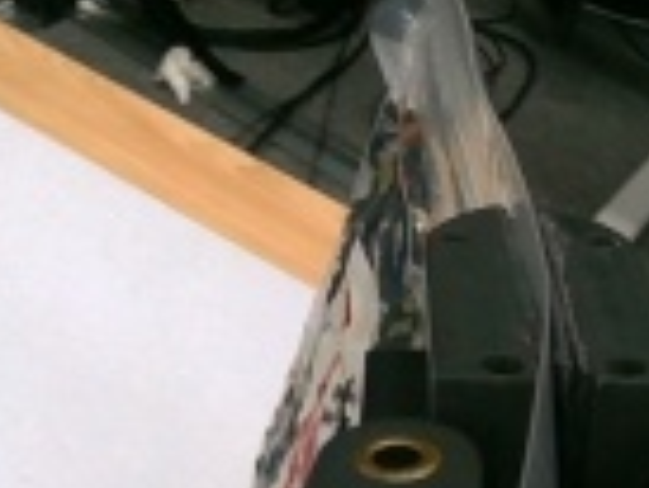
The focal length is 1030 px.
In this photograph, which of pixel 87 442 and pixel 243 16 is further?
pixel 243 16

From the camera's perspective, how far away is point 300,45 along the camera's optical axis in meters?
1.788

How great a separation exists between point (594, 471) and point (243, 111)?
5.288 ft

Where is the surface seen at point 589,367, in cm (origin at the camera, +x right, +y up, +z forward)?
(2.1, -1.0, 8.0)

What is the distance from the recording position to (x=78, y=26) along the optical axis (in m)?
1.785

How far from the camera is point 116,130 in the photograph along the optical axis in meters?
0.655

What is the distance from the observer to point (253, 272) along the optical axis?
0.560 metres

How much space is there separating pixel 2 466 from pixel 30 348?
0.066 metres

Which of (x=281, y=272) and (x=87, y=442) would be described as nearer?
(x=87, y=442)

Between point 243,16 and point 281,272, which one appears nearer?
point 281,272

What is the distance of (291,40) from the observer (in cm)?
177.9

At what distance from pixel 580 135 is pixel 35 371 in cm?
133.4

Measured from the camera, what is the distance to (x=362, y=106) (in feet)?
5.572

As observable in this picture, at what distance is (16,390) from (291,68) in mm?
1309

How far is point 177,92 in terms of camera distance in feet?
5.532

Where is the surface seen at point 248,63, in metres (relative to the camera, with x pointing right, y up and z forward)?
(-0.121, 0.301, 1.753)

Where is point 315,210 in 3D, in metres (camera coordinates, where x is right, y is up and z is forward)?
(-0.004, 0.020, 0.623)

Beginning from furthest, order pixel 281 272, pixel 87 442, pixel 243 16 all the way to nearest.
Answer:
pixel 243 16, pixel 281 272, pixel 87 442

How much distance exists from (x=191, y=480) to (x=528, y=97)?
4.561 feet

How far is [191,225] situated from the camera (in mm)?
580

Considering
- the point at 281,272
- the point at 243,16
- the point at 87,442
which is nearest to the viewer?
the point at 87,442

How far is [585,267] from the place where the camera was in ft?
0.316

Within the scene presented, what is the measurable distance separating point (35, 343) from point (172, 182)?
5.92 inches
